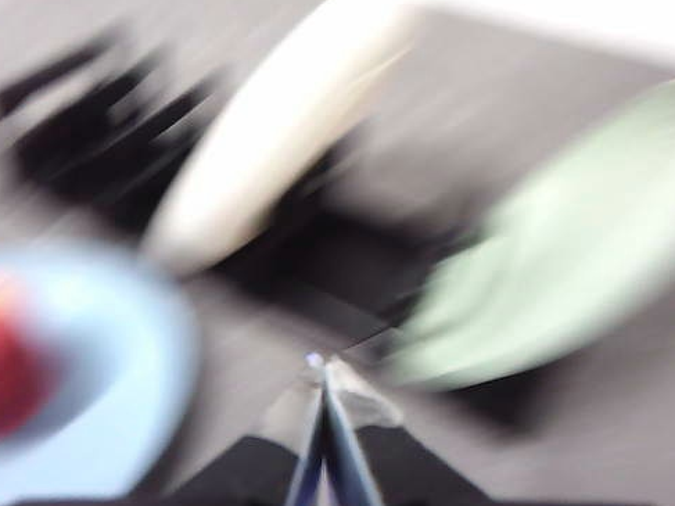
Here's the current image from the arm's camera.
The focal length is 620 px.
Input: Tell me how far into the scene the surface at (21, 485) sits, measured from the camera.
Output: ~30.5 cm
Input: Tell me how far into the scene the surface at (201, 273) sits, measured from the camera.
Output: ~39.5 cm
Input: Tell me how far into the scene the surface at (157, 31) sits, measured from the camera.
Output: ~67.3 cm
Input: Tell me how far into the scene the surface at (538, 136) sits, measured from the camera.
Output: ~55.5 cm
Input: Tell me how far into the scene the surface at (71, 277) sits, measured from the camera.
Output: ~39.3 cm
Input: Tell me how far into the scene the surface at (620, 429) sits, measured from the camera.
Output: ~34.7 cm
